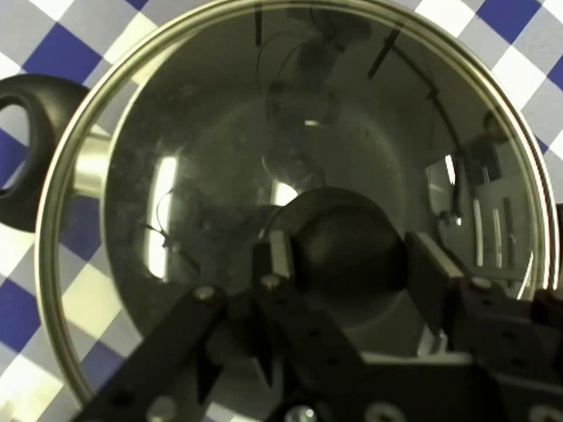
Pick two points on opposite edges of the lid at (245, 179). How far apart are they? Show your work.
Actual span ~ 24.4 cm
Endpoints: (38, 227), (519, 116)
Span in pixels = sqrt((519 - 38)**2 + (227 - 116)**2) = 494 px
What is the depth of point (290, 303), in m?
0.115
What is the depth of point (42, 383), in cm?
33.3
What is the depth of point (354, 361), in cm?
8.8
